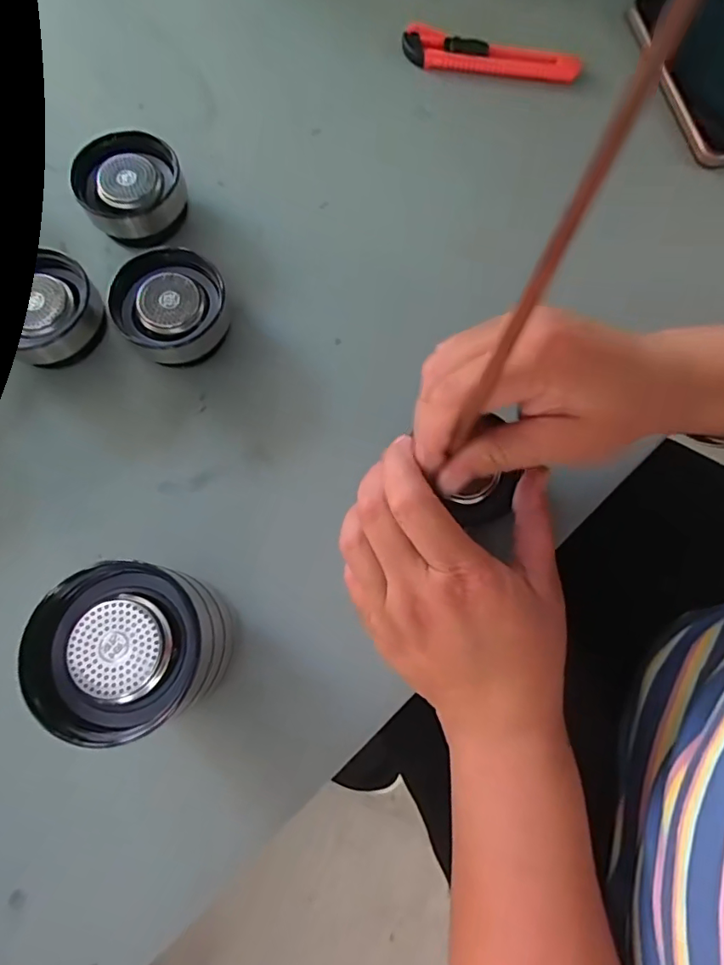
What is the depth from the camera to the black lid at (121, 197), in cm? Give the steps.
Edge pixels: (71, 189), (187, 189)
True size parallel to the image plane ≈ 7.8 cm
Apparent size = 187 - 71 = 116 px
Focal length ≈ 510 px
Distance = focal length * true size / apparent size = 510 * 7.8 / 116 = 34.3 cm
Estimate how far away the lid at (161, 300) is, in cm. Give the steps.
Edge pixels: (107, 307), (230, 307)
True size parallel to the image plane ≈ 7.6 cm
Apparent size = 230 - 107 = 123 px
Distance = focal length * true size / apparent size = 510 * 7.6 / 123 = 31.5 cm
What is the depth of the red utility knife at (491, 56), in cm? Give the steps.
Edge pixels: (401, 42), (577, 78)
True size parallel to the image plane ≈ 13.9 cm
Apparent size = sqrt((577 - 401)^2 + (78 - 42)^2) = 180 px
Distance = focal length * true size / apparent size = 510 * 13.9 / 180 = 39.4 cm
